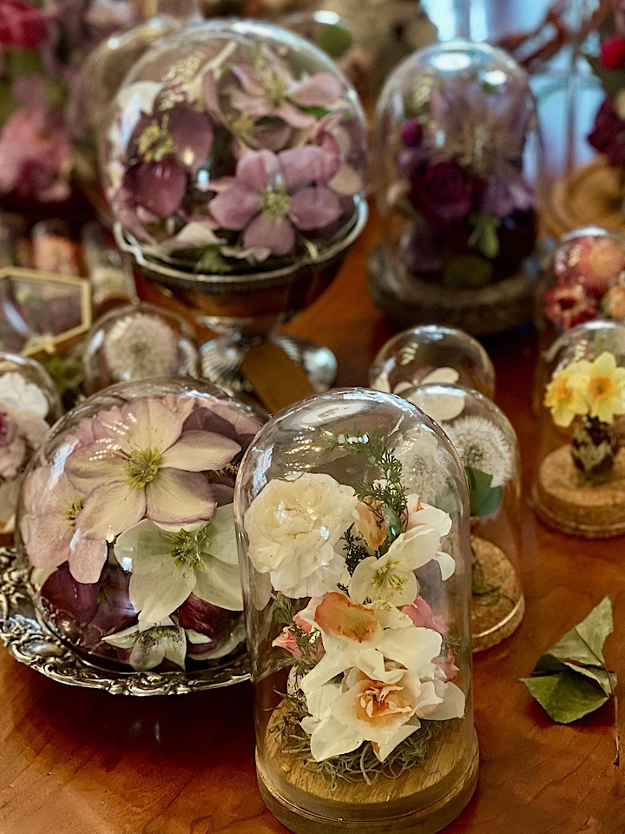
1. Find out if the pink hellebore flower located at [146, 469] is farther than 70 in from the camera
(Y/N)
N.
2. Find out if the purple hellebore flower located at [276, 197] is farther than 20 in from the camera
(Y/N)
Y.
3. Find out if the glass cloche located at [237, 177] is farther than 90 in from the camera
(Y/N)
N.
